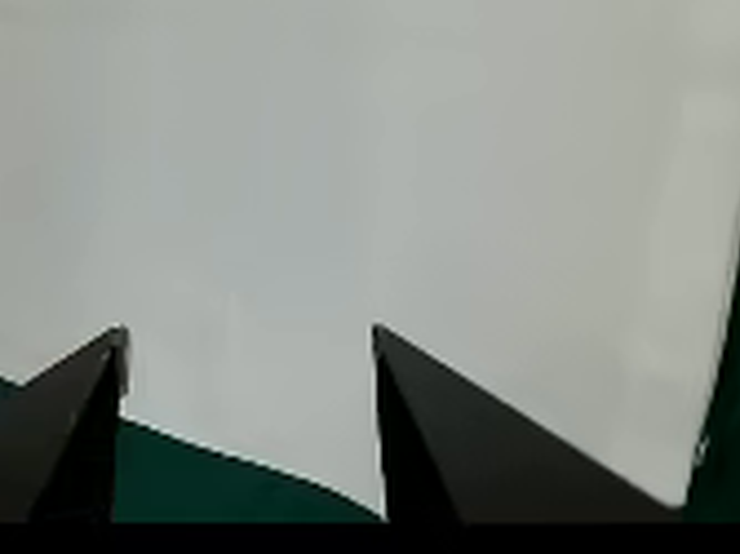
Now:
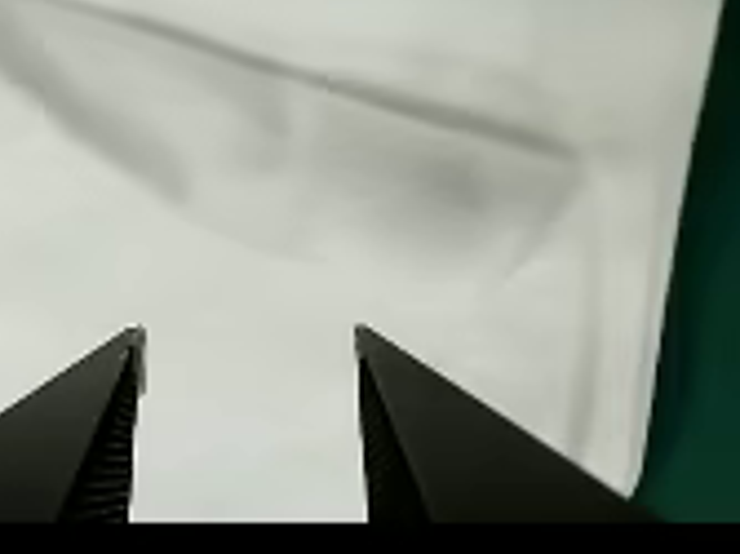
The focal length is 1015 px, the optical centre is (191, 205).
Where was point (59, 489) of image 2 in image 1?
on the gripper
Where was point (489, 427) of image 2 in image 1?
on the gripper
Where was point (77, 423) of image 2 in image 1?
on the gripper
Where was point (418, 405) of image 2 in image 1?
on the gripper
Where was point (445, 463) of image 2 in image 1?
on the gripper
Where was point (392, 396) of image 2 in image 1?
on the gripper
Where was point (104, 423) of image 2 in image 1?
on the gripper
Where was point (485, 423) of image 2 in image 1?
on the gripper
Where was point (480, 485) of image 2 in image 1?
on the gripper
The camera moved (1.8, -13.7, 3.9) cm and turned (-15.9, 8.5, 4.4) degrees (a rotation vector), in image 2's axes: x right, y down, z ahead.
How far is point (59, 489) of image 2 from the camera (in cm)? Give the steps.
In image 1: it moves with the camera, so can't triangulate
Depth by eye ≈ 11.2 cm
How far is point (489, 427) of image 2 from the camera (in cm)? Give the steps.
In image 1: it moves with the camera, so can't triangulate
Depth by eye ≈ 13.0 cm
